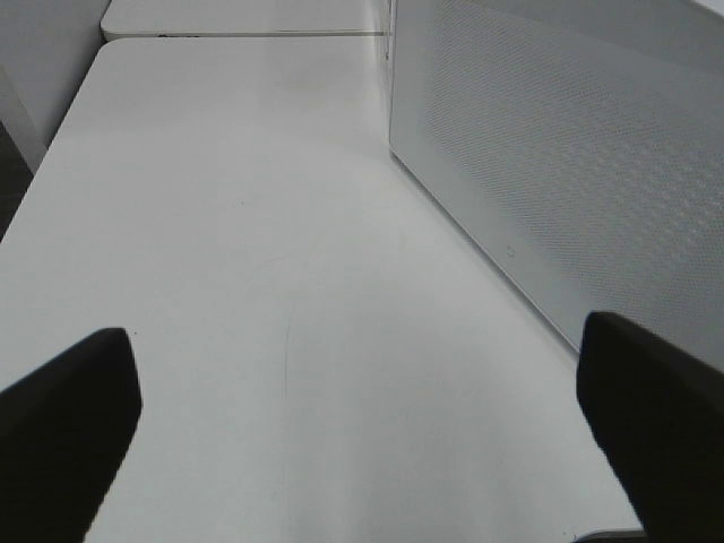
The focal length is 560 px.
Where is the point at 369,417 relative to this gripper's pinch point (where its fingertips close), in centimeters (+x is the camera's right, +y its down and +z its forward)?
(0.6, 8.3, 25.3)

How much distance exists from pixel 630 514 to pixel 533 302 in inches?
5.97

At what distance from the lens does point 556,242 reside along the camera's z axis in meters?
0.379

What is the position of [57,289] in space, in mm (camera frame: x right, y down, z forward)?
(-242, 34, 450)

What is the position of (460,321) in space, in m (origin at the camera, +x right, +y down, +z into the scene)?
(0.077, 0.057, 0.423)

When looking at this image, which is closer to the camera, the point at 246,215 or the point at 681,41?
the point at 681,41

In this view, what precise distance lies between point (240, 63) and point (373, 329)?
1.333ft

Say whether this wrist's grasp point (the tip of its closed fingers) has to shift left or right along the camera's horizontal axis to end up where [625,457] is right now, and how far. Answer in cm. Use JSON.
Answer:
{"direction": "right", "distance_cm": 5.0}

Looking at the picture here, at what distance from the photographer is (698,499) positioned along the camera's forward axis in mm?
85

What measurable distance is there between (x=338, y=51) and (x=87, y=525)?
0.651m

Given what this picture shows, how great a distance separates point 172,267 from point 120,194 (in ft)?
0.370

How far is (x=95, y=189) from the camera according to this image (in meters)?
0.528

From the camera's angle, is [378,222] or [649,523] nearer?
[649,523]

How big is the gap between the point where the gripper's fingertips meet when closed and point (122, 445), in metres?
0.050

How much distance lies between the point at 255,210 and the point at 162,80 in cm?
25.3

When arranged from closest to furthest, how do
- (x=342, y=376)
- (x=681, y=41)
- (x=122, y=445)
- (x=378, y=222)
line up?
(x=122, y=445)
(x=681, y=41)
(x=342, y=376)
(x=378, y=222)

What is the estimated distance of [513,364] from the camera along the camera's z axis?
39.9 centimetres

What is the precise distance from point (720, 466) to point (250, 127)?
0.557 meters

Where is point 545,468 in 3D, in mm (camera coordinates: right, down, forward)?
(116, 138, 350)

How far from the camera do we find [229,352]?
1.338 ft

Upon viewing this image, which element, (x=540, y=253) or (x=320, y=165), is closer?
(x=540, y=253)

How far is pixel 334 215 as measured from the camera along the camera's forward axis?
501mm

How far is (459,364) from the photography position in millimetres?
399

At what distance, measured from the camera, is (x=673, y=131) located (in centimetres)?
27.2

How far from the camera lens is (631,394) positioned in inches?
4.03

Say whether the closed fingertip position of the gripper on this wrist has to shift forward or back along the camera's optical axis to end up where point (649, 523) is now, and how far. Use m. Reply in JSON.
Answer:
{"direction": "back", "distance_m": 0.022}

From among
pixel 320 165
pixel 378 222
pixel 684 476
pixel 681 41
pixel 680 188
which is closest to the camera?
pixel 684 476
